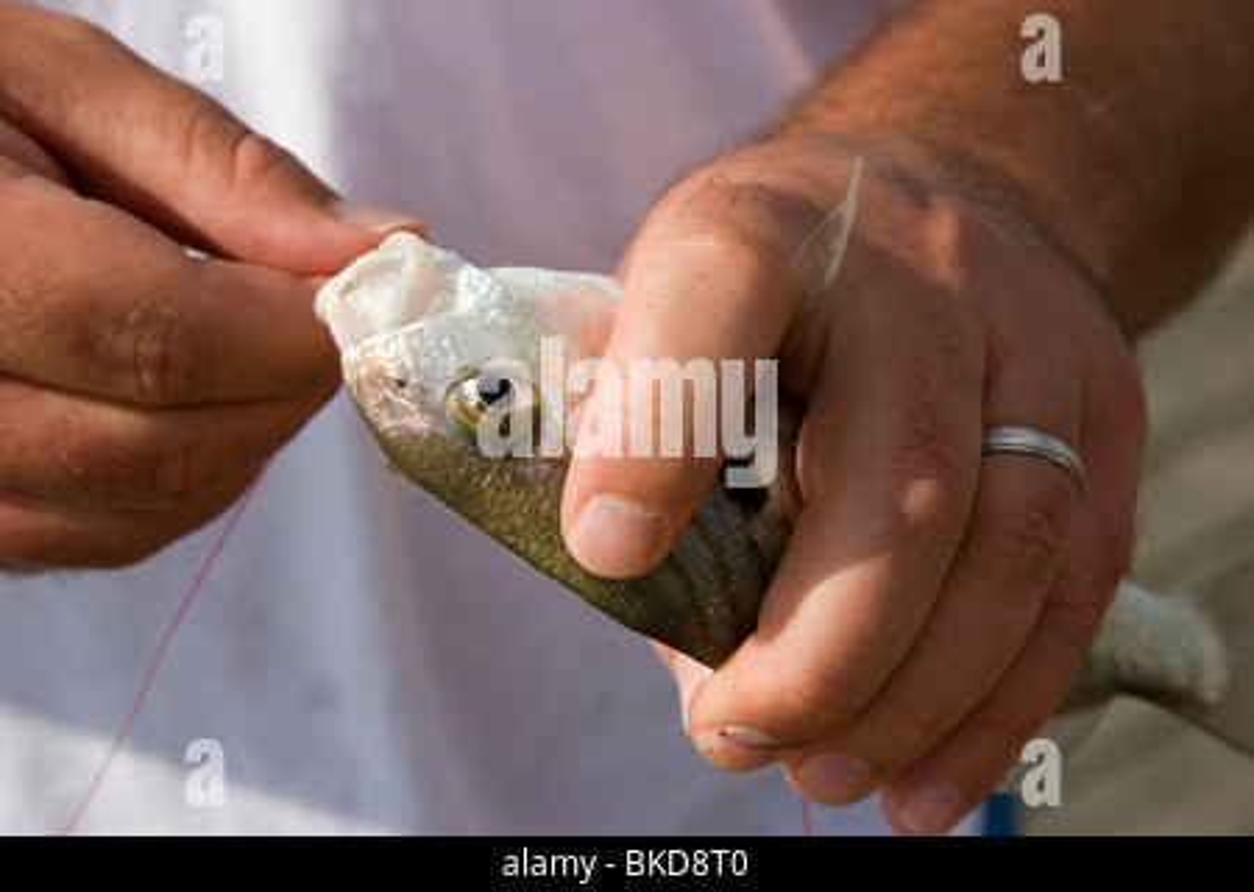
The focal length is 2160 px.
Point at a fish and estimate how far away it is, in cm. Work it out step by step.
Position in the image: (734, 542)
Endpoints: (316, 308), (1252, 726)
Span in pixels = sqrt((1252 - 316)^2 + (726 - 308)^2) = 1025 px
Physical span: about 18.3 cm
Distance from the camera = focal length * physical span / span in pixels = 2160 * 18.3 / 1025 = 38.6 cm
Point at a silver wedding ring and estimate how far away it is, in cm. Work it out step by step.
Position in the image: (1035, 447)
Endpoints: (987, 430), (1082, 466)
Span in pixels = sqrt((1082 - 987)^2 + (466 - 430)^2) = 102 px
Physical span: about 1.9 cm
Distance from the camera = focal length * physical span / span in pixels = 2160 * 1.9 / 102 = 40.2 cm
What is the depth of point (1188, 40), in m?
0.545
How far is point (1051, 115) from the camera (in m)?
0.510
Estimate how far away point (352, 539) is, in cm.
54.4
